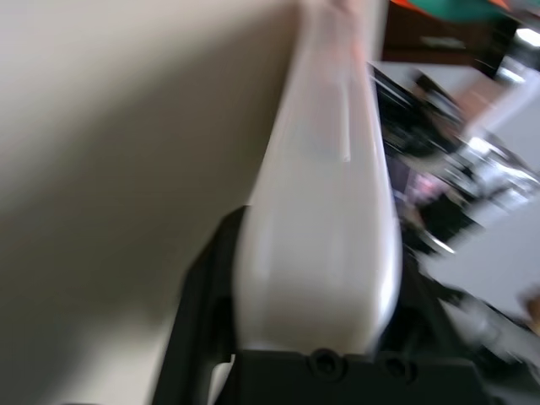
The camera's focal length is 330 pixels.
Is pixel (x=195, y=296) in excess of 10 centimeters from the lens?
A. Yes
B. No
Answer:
B.
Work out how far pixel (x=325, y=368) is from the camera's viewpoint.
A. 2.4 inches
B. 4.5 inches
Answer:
A.
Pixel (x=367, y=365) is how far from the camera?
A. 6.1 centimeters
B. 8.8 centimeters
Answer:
A.
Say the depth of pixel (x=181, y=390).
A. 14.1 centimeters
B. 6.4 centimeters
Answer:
B.
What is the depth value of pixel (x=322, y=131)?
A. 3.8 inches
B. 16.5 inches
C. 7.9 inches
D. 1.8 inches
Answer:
A.
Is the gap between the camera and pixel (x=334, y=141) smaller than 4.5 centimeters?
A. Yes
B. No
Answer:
B.
